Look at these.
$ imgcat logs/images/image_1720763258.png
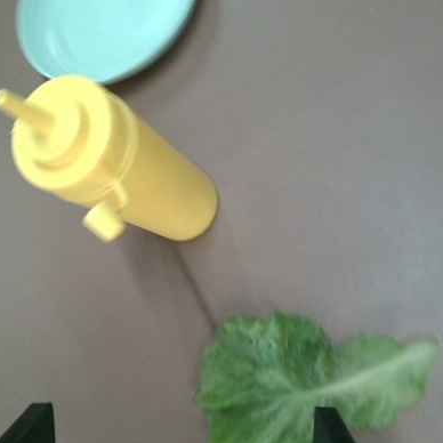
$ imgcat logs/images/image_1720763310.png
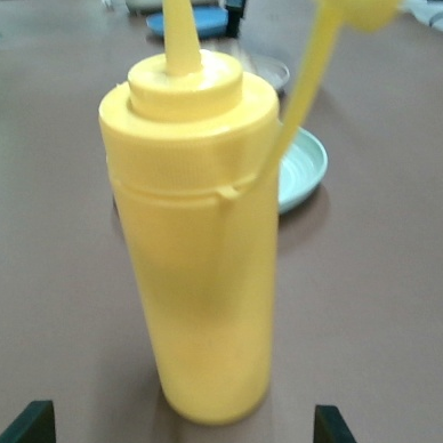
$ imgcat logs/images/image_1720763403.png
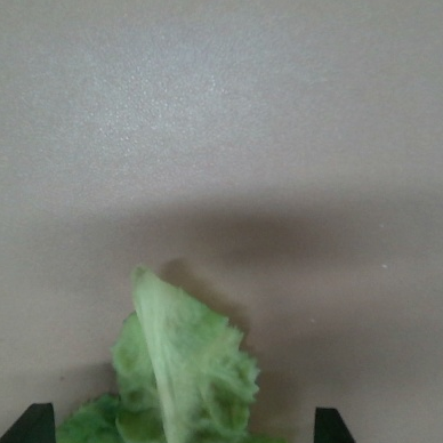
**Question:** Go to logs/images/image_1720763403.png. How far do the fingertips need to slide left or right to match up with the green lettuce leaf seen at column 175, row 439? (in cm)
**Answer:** Roughly 0.6 cm to the left.

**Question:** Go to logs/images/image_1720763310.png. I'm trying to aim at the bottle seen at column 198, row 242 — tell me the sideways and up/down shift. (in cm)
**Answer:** 0.4 cm to the right and 6.6 cm up to line up with the bottle seen at column 198, row 242.

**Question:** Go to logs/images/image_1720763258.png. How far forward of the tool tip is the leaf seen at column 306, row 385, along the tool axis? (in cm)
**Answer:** Roughly 14.0 cm.

